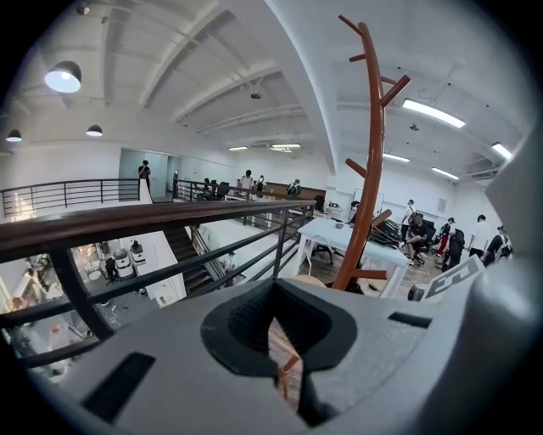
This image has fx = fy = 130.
[INFO] sensor-to-coat rack at (x=368, y=170) distance (cm): 22
[INFO] distance from camera to the surface at (x=179, y=240) (cm): 364
[INFO] depth at the surface at (x=171, y=164) (cm): 477
[INFO] the coat rack at (x=368, y=170) distance from the surface at (x=352, y=189) (cm): 559
[INFO] depth reading for the surface at (x=354, y=145) (cm): 410
[INFO] depth separation the surface at (x=168, y=214) to the surface at (x=224, y=108) (cm): 287
[INFO] camera depth of the surface at (x=352, y=189) (cm): 477
